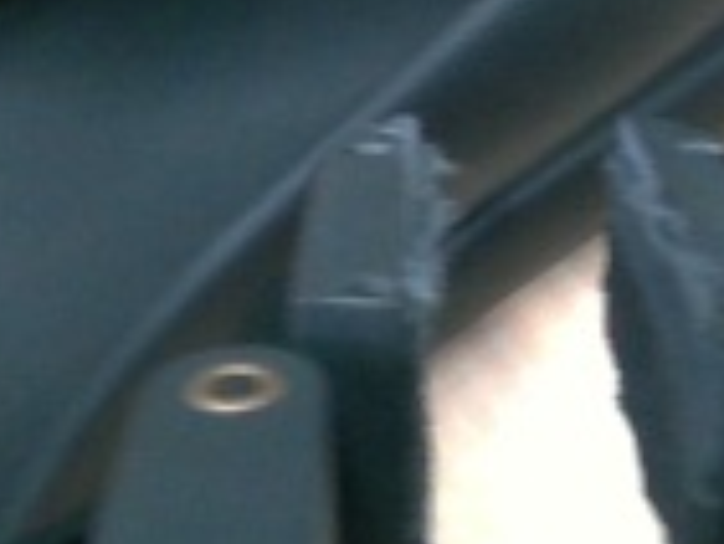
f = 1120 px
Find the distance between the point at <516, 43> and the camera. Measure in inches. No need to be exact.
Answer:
The point at <516, 43> sits about 5 inches away.
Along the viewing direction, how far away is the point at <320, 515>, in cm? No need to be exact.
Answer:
Around 6 centimetres.
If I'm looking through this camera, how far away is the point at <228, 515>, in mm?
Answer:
It's about 63 millimetres away.
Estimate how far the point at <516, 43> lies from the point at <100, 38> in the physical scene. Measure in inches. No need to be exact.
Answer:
It's about 3 inches.
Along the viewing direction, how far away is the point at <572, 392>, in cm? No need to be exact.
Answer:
It's 16 centimetres away.
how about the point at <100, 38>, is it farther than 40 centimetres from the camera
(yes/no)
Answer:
No.
